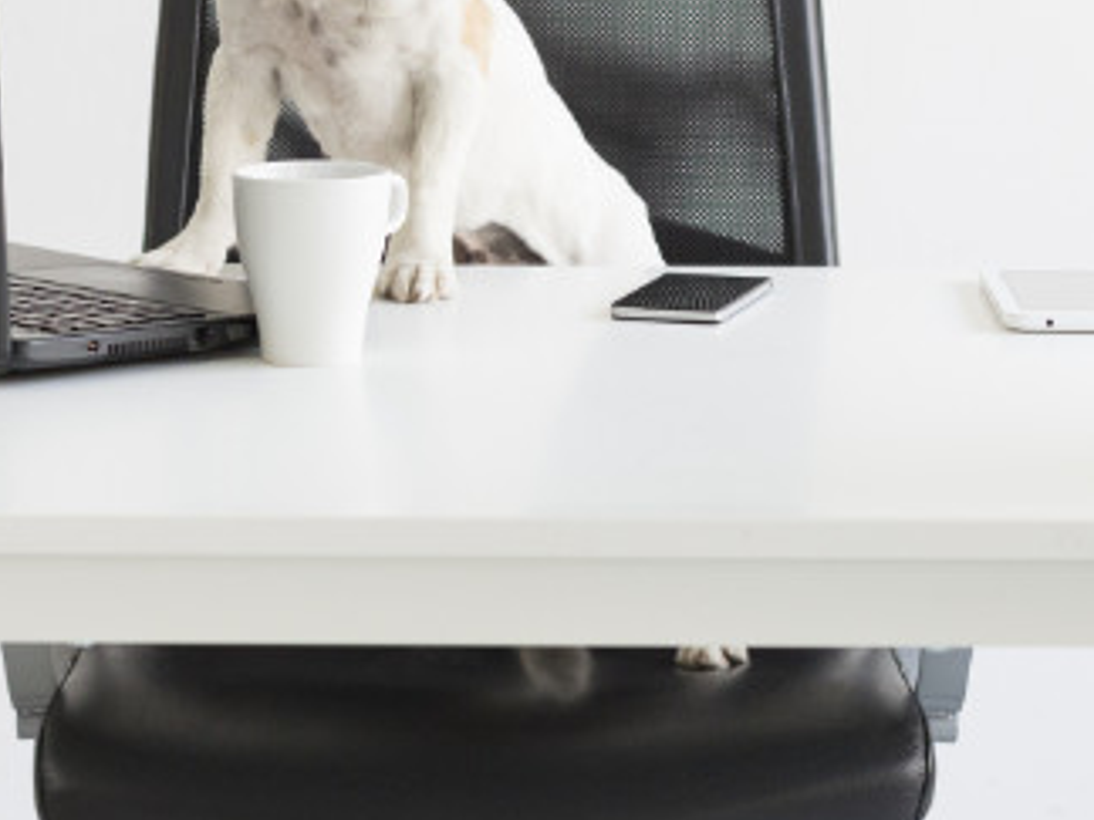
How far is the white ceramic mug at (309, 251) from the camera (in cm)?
124.3
